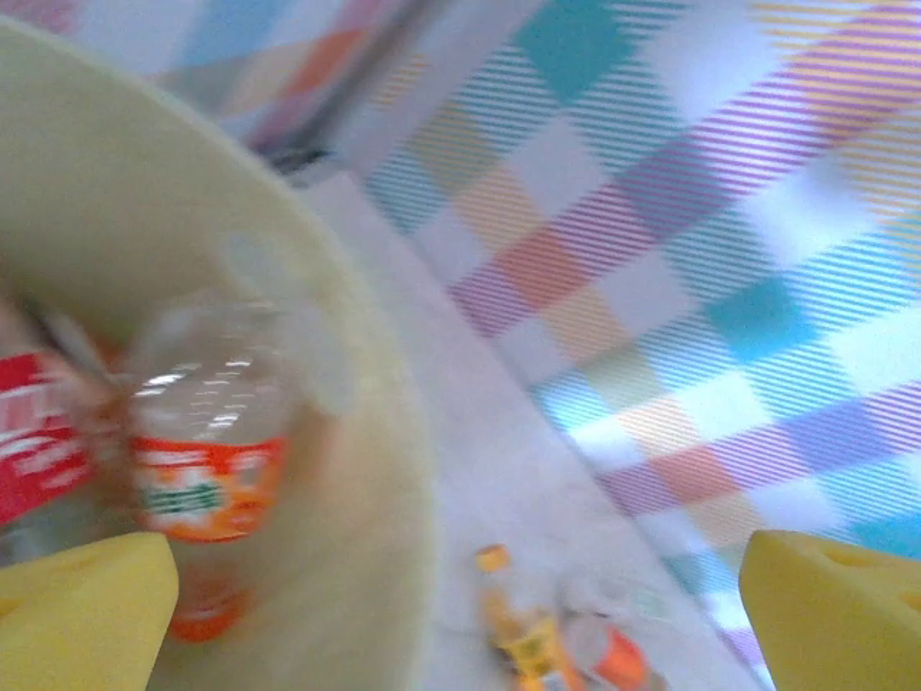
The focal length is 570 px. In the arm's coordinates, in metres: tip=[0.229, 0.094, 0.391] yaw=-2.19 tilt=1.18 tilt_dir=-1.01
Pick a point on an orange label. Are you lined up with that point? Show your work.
Orange label: pixel (202, 461)
Where the gripper would land, going straight down: (14, 672)
Error right in the picture ≈ -0.002 m
Error up in the picture ≈ 0.056 m
Picture right, in the arm's axes = (cos(yaw), sin(yaw)) = (cos(-2.19), sin(-2.19)) = (-0.580, -0.814)
Picture up, in the arm's axes = (-sin(yaw), cos(yaw)) = (0.814, -0.580)
Move = error right * picture right + error up * picture up = -0.002 * (-0.580, -0.814) + 0.056 * (0.814, -0.580) = (0.047, -0.031) m
Target = tip + move = (0.229, 0.094) + (0.047, -0.031) = (0.276, 0.063) m
Length of the move = sqrt(0.047^2 + (-0.031)^2) = 0.056 m
Lined up (within 0.02 m)? 0.056 >= 0.02, so no
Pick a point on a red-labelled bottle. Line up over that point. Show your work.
Red-labelled bottle: pixel (32, 449)
Where the gripper would land, going straight down: (14, 672)
Error right in the picture ≈ -0.052 m (measured parallel to the ground, though from here the point appears right of the landing spot)
Error up in the picture ≈ 0.046 m
Picture right, in the arm's axes = (cos(yaw), sin(yaw)) = (cos(-2.19), sin(-2.19)) = (-0.580, -0.814)
Picture up, in the arm's axes = (-sin(yaw), cos(yaw)) = (0.814, -0.580)
Move = error right * picture right + error up * picture up = -0.052 * (-0.580, -0.814) + 0.046 * (0.814, -0.580) = (0.068, 0.016) m
Target = tip + move = (0.229, 0.094) + (0.068, 0.016) = (0.297, 0.110) m
Length of the move = sqrt(0.068^2 + 0.016^2) = 0.070 m
Lined up before moving (within 0.02 m)? 0.070 >= 0.02, so no
